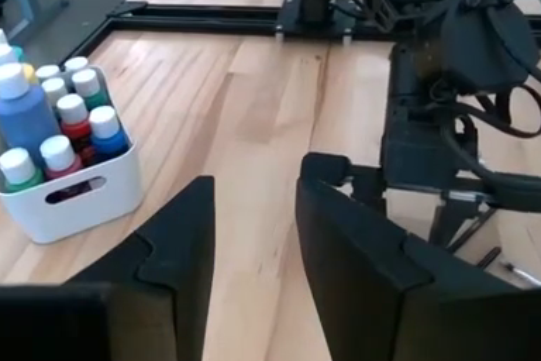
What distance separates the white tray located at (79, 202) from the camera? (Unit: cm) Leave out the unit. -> 43.9
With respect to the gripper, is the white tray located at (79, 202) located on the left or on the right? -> left
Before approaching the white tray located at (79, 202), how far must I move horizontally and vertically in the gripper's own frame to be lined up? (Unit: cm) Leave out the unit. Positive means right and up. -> (-14.3, -16.8)
